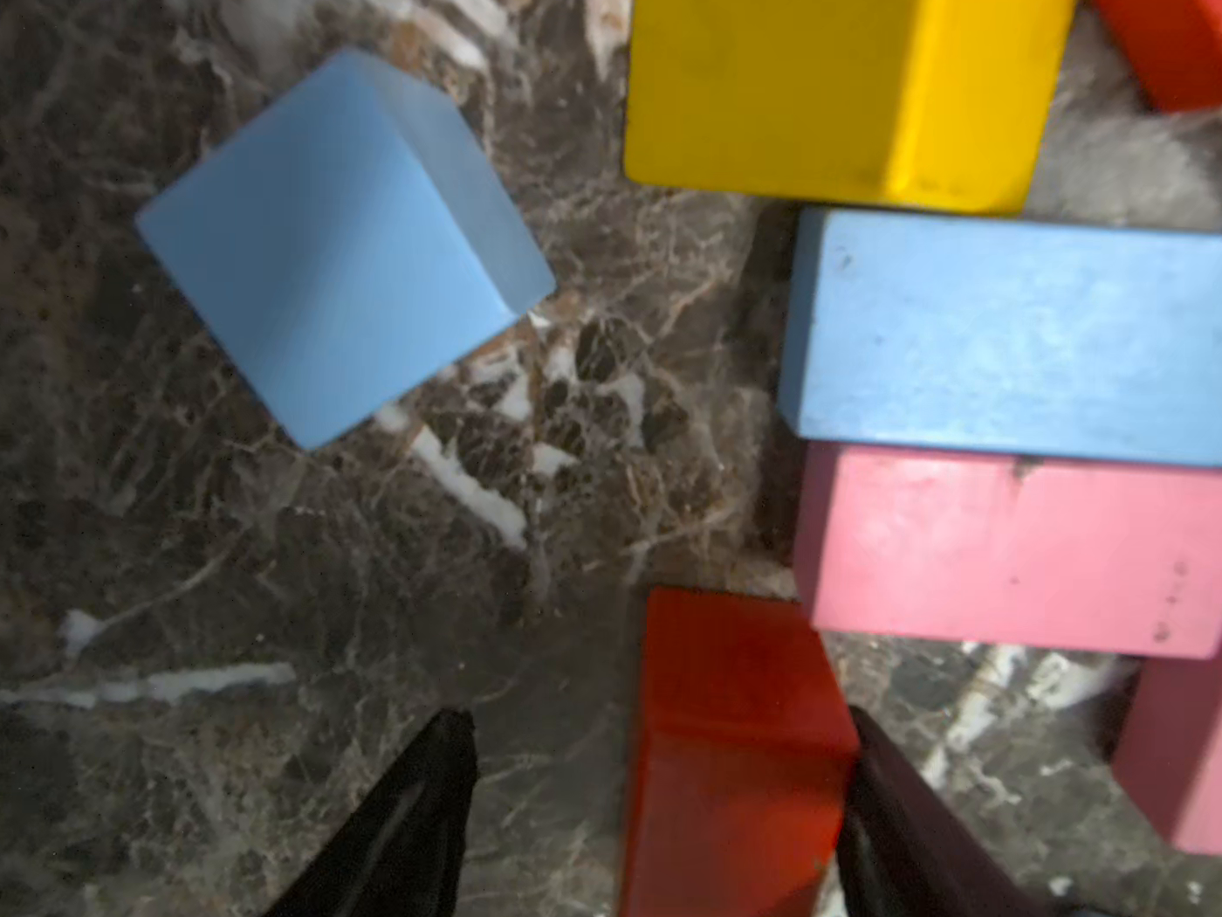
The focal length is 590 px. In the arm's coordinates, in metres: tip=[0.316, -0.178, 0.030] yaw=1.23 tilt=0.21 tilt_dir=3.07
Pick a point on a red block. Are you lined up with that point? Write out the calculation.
Red block: at (744, 729)
Going straight down, the gripper lands at: (638, 732)
Offset right in the picture ≈ 0.015 m
Offset up in the picture ≈ 0.013 m
Picture right, in the arm's axes = (cos(yaw), sin(yaw)) = (cos(1.23), sin(1.23)) = (0.334, 0.942)
Picture up, in the arm's axes = (-sin(yaw), cos(yaw)) = (-0.942, 0.334)
Move = offset right × picture right + offset up × picture up = 0.015 × (0.334, 0.942) + 0.013 × (-0.942, 0.334) = (-0.007, 0.018) m
Goal = tip + move = (0.316, -0.178) + (-0.007, 0.018) = (0.309, -0.160) m
Distance to move = √((-0.007)² + 0.018²) = 0.019 m
Lined up (within 0.02 m)? 0.019 < 0.02, so yes
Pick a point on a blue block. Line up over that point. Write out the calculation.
Blue block: at (348, 252)
Going straight down, the gripper lands at: (638, 732)
Offset right in the picture ≈ -0.030 m
Offset up in the picture ≈ 0.071 m
Picture right, in the arm's axes = (cos(yaw), sin(yaw)) = (cos(1.23), sin(1.23)) = (0.334, 0.942)
Picture up, in the arm's axes = (-sin(yaw), cos(yaw)) = (-0.942, 0.334)
Move = offset right × picture right + offset up × picture up = -0.030 × (0.334, 0.942) + 0.071 × (-0.942, 0.334) = (-0.077, -0.005) m
Goal = tip + move = (0.316, -0.178) + (-0.077, -0.005) = (0.239, -0.183) m
Distance to move = √((-0.077)² + (-0.005)²) = 0.077 m
Lined up before moving (within 0.02 m)? 0.077 ≥ 0.02, so no
